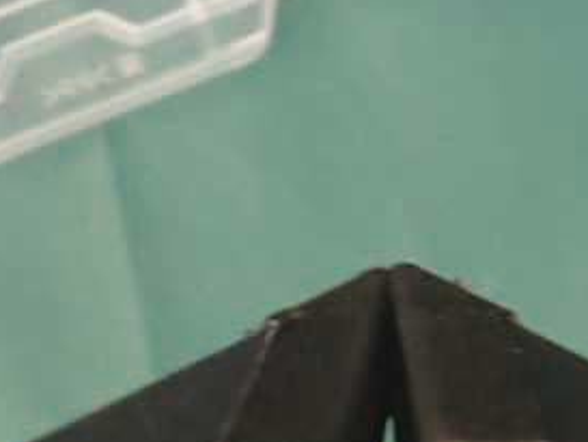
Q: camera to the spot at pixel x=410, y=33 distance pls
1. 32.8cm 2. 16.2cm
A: 1. 32.8cm
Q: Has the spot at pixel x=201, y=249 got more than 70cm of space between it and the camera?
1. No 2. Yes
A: 1. No
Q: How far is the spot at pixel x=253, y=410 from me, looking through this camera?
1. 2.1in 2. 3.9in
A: 2. 3.9in
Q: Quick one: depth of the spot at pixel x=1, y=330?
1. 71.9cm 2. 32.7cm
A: 2. 32.7cm
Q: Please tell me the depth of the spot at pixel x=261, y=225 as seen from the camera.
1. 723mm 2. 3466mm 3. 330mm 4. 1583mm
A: 3. 330mm
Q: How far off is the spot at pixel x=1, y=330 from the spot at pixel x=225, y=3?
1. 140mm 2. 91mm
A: 2. 91mm
